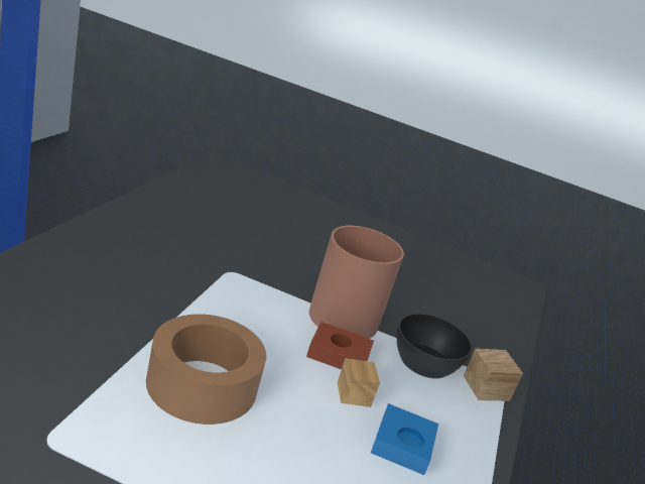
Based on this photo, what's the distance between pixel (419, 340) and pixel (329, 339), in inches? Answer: 5 inches.
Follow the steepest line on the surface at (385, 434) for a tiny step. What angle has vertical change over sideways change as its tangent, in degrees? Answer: 0°.
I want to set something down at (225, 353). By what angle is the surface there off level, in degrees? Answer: 90°.
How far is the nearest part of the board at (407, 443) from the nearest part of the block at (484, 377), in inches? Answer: 4 inches.
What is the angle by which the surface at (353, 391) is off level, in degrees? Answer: 90°.
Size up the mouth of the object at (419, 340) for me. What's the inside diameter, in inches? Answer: 3 inches.
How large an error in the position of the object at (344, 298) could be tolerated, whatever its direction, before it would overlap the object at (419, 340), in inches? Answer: 1 inch.
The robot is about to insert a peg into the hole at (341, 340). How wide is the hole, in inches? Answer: 1 inch.
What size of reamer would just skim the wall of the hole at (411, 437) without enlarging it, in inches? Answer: 1 inch.
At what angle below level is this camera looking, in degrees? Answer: 26°.
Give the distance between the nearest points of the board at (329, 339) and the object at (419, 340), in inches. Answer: 1 inch.
